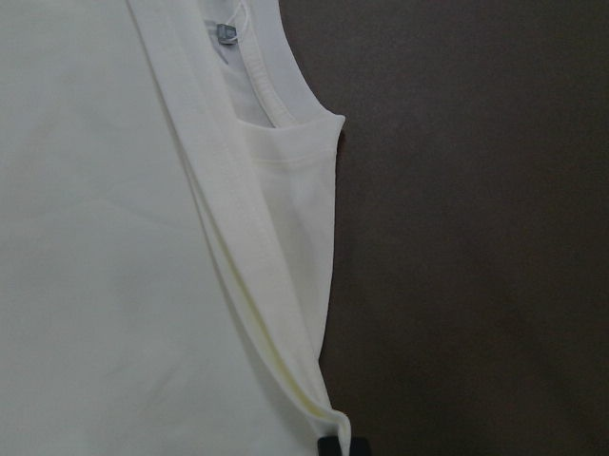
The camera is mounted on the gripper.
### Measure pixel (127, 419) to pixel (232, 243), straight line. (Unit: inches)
roughly 3.6in

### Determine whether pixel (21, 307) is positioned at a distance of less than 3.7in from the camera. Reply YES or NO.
NO

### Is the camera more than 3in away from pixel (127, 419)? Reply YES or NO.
YES

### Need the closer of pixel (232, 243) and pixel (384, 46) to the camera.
pixel (232, 243)

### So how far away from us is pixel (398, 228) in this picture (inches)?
roughly 8.3in

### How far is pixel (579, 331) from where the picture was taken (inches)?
roughly 7.3in

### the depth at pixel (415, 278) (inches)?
roughly 8.0in

